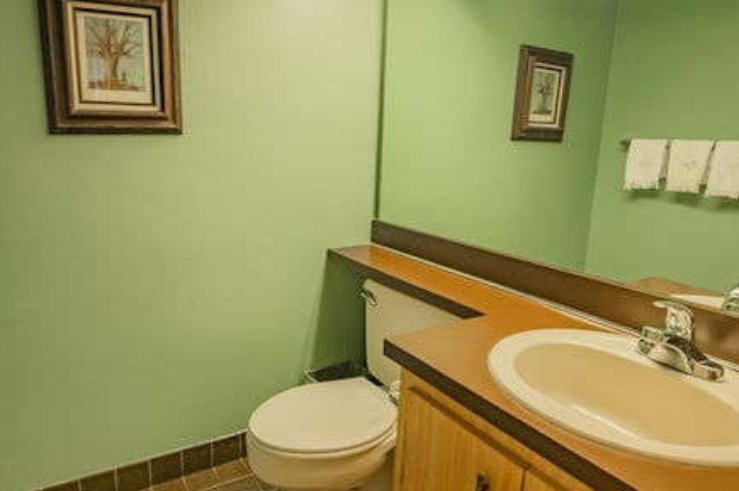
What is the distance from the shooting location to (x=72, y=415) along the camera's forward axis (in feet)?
5.14

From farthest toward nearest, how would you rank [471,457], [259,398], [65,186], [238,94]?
[259,398]
[238,94]
[65,186]
[471,457]

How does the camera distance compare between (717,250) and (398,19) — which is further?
(398,19)

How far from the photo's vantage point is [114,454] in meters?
1.68

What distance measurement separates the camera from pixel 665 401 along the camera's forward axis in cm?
107

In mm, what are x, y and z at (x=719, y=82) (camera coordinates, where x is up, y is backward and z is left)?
(372, -1164, -781)

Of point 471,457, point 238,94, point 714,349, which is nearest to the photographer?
point 471,457

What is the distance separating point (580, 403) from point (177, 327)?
4.30 feet

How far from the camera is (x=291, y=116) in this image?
1.77m

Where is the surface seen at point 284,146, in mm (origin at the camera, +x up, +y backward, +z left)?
(380, -1785, 334)

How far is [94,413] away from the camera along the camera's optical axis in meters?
1.61

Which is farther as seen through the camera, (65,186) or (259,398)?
(259,398)

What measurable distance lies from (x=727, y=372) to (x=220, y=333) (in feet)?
4.93

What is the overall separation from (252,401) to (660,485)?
1555mm

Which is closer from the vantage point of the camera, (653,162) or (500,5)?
(653,162)

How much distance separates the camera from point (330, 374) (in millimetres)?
2123

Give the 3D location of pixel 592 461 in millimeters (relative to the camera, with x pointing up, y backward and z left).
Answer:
(-322, -772, -327)

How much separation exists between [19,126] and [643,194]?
5.77ft

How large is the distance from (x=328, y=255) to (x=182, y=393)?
0.79 metres

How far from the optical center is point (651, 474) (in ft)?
2.47

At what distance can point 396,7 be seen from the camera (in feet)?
6.27

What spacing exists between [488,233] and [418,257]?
310mm

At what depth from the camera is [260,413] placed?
155 centimetres
